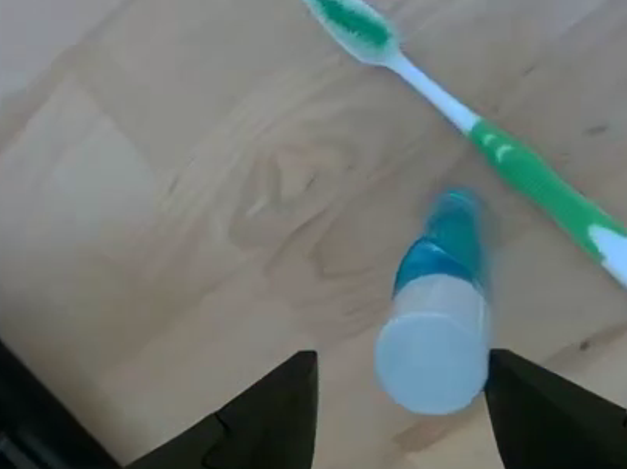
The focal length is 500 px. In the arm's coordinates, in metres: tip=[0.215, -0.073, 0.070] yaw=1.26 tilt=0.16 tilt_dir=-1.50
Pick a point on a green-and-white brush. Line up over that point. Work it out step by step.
Green-and-white brush: at (519, 174)
Going straight down, the gripper lands at: (398, 366)
Offset right in the picture ≈ 0.032 m
Offset up in the picture ≈ 0.028 m
Picture right, in the arm's axes = (cos(yaw), sin(yaw)) = (cos(1.26), sin(1.26)) = (0.306, 0.952)
Picture up, in the arm's axes = (-sin(yaw), cos(yaw)) = (-0.952, 0.306)
Move = offset right × picture right + offset up × picture up = 0.032 × (0.306, 0.952) + 0.028 × (-0.952, 0.306) = (-0.017, 0.039) m
Target = tip + move = (0.215, -0.073) + (-0.017, 0.039) = (0.198, -0.034) m
Distance to move = √((-0.017)² + 0.039²) = 0.043 m
Lined up already (within 0.02 m)? 0.043 ≥ 0.02, so no
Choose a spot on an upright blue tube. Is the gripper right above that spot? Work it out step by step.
Upright blue tube: at (440, 327)
Going straight down, the gripper lands at: (398, 366)
Offset right in the picture ≈ 0.008 m
Offset up in the picture ≈ 0.015 m
Picture right, in the arm's axes = (cos(yaw), sin(yaw)) = (cos(1.26), sin(1.26)) = (0.306, 0.952)
Picture up, in the arm's axes = (-sin(yaw), cos(yaw)) = (-0.952, 0.306)
Move = offset right × picture right + offset up × picture up = 0.008 × (0.306, 0.952) + 0.015 × (-0.952, 0.306) = (-0.012, 0.012) m
Target = tip + move = (0.215, -0.073) + (-0.012, 0.012) = (0.203, -0.061) m
Distance to move = √((-0.012)² + 0.012²) = 0.017 m
Lined up (within 0.02 m)? 0.017 < 0.02, so yes
